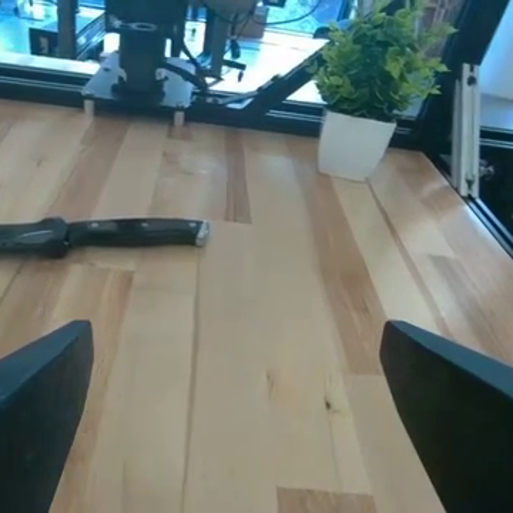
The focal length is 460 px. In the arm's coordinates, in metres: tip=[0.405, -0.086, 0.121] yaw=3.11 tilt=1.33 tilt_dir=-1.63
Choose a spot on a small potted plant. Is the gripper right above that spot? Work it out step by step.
Small potted plant: at (369, 83)
Where the gripper would land: below the picture
Offset right in the picture ≈ 0.143 m
Offset up in the picture ≈ 0.359 m
Picture right, in the arm's axes = (cos(yaw), sin(yaw)) = (cos(3.11), sin(3.11)) = (-1.000, 0.032)
Picture up, in the arm's axes = (-sin(yaw), cos(yaw)) = (-0.032, -1.000)
Move = offset right · picture right + offset up · picture up = 0.143 · (-1.000, 0.032) + 0.359 · (-0.032, -1.000) = (-0.154, -0.354) m
Target = tip + move = (0.405, -0.086) + (-0.154, -0.354) = (0.251, -0.440) m
Distance to move = √((-0.154)² + (-0.354)²) = 0.386 m
Lined up (within 0.02 m)? 0.386 ≥ 0.02, so no
